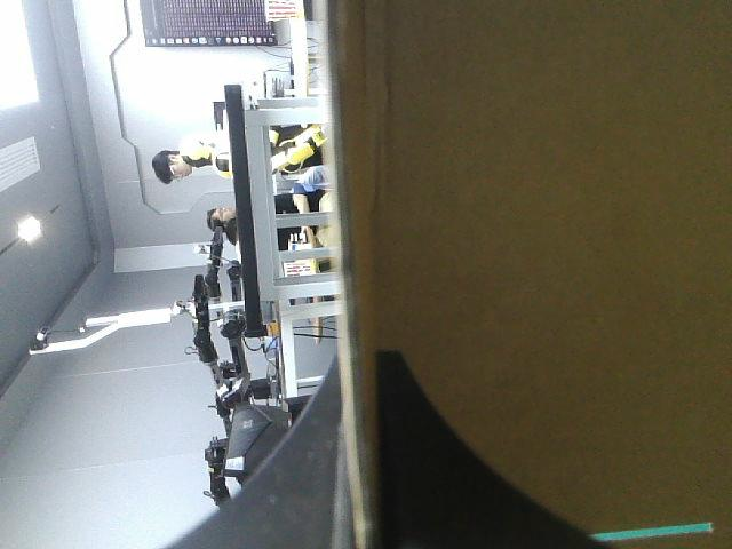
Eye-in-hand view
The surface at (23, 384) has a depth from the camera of 3.75 metres.
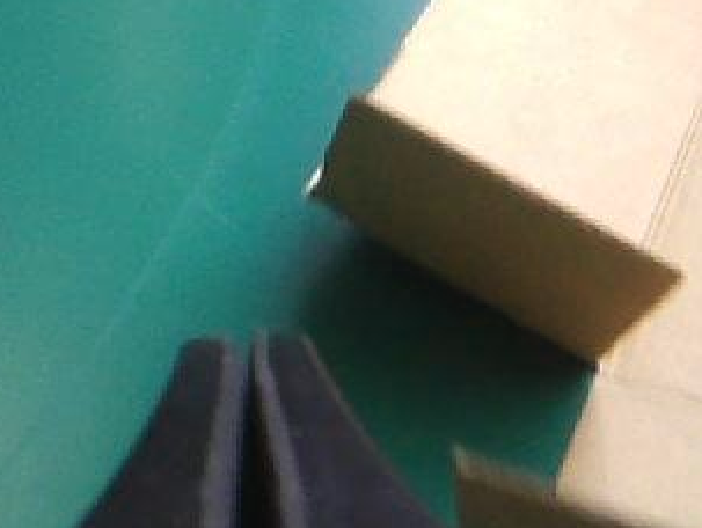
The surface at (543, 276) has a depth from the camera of 0.33 metres.
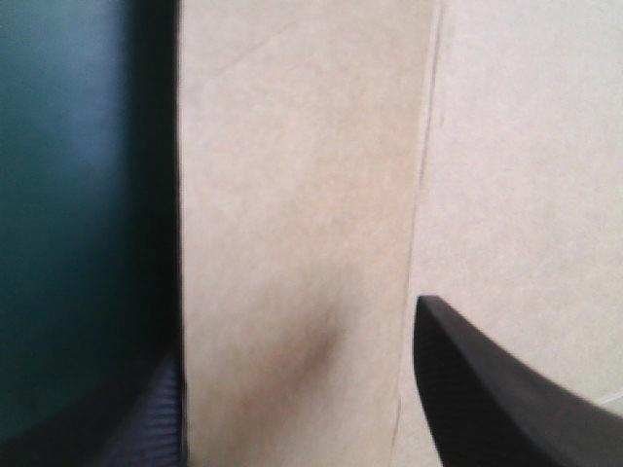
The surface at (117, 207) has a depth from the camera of 0.12 metres.
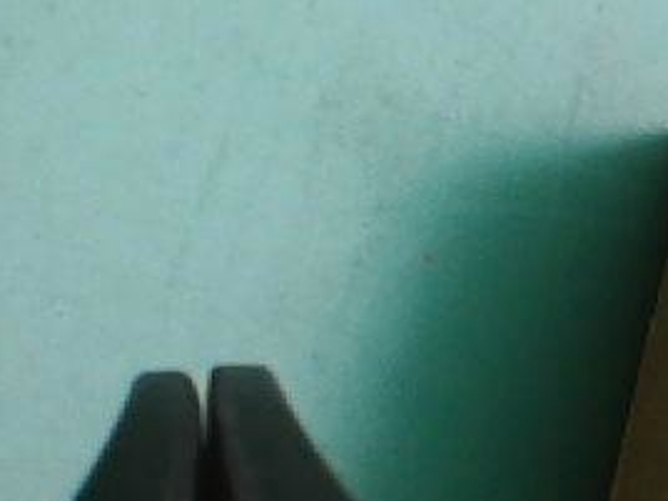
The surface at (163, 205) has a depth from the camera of 0.25 metres.
